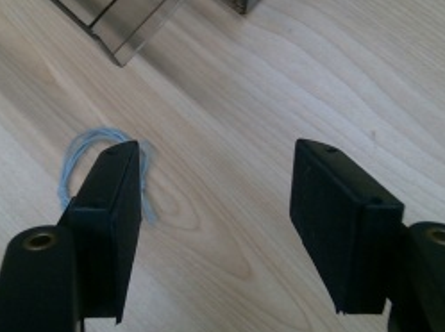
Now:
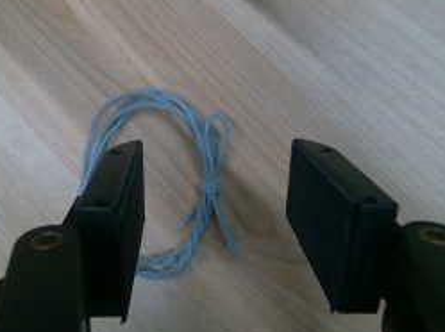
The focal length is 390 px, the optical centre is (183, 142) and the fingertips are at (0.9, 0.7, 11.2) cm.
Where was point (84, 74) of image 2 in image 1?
[62, 118]
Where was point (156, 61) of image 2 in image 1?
[107, 111]
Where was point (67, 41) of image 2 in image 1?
[51, 99]
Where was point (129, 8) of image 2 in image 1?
[91, 78]
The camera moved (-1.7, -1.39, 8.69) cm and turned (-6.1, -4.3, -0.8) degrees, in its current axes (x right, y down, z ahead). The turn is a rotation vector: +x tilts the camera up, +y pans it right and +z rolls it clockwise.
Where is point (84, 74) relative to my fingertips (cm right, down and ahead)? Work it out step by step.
Match in image 1: (62, 118)
Lens distortion: small, but the parallax is too slight for a reliable depth
Depth by eye ≈ 14.1 cm
Right of the camera = (x − centre x) × depth / focal length = (84 − 183) × 14.1 / 390 = -3.6 cm
Down from the camera = (y − centre y) × depth / focal length = (74 − 142) × 14.1 / 390 = -2.5 cm
Offset = (right, down, depth) − fingertips = (-3.6, -2.5, 14.1) − (0.9, 0.7, 11.2) = (-4.5, -3.2, 2.9) cm
Would the fingertips close on that exact spot? no
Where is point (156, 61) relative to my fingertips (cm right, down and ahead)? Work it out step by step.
Match in image 1: (107, 111)
Lens distortion: small
Without the rotation = (107, 111) rotated by (6.1, 4.3, 0.8) degrees = (137, 68)
Shift in x = 137 − 156 = -19 px
Pixels from centre = 137 − 183 = -46 px
Depth = (focal length × move right − pixels from centre × move ahead) / shift = (390 × (-1.7) − (-46) × 8.69) / (-19) = (-663 − (-399.74)) / (-19) = -263.26 / (-19) = 13.9 cm
Right of the camera = (x − centre x) × depth / focal length = (156 − 183) × 13.9 / 390 = -1.0 cm
Down from the camera = (y − centre y) × depth / focal length = (61 − 142) × 13.9 / 390 = -2.9 cm
Offset = (right, down, depth) − fingertips = (-1.0, -2.9, 13.9) − (0.9, 0.7, 11.2) = (-1.9, -3.6, 2.7) cm
Would the fingertips close on that exact spot? no
